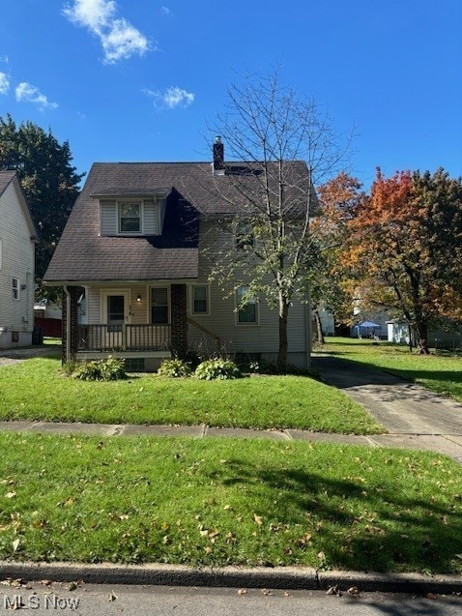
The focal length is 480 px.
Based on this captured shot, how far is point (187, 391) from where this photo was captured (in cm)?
1010

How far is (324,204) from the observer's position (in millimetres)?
25239

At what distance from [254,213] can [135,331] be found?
538 centimetres

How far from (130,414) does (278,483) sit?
13.0 feet

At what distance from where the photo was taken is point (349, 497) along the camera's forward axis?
4955mm

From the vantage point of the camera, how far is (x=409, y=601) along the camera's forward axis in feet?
11.9

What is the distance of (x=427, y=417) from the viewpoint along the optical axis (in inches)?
366

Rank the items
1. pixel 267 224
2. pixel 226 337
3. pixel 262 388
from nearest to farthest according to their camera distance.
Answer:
pixel 262 388
pixel 267 224
pixel 226 337

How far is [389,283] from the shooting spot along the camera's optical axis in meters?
29.7

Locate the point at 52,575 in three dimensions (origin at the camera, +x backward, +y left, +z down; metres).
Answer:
(-3.75, 1.39, 2.09)

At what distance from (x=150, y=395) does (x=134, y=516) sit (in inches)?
210

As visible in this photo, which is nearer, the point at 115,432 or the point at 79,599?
the point at 79,599

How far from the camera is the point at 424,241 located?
2739cm

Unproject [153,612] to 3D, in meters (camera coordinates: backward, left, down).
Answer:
(-3.40, 0.55, 2.16)

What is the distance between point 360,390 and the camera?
12482mm

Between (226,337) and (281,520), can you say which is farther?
(226,337)

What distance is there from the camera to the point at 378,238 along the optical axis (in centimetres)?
2825

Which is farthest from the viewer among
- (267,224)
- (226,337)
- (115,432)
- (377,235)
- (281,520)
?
(377,235)

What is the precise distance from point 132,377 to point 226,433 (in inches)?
225

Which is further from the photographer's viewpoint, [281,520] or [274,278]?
[274,278]

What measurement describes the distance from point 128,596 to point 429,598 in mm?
2298

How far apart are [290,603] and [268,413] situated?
5112 mm

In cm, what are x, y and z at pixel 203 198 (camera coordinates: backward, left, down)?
(-1827, 105, -416)
